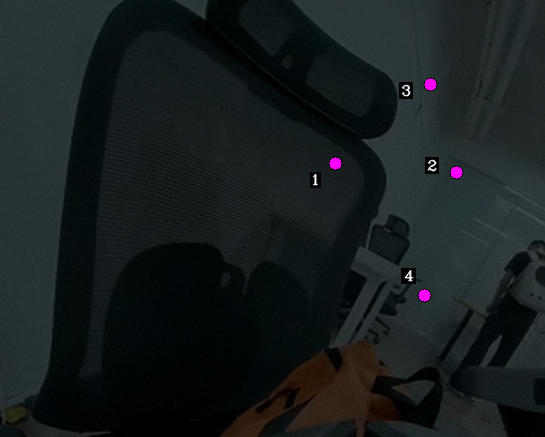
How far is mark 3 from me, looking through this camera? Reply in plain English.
I'd estimate 218 centimetres.

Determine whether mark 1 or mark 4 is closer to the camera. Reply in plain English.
Mark 1 is the nearer one.

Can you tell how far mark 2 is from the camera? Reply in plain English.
Mark 2 sits about 306 centimetres away.

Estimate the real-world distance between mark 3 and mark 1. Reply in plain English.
241 centimetres

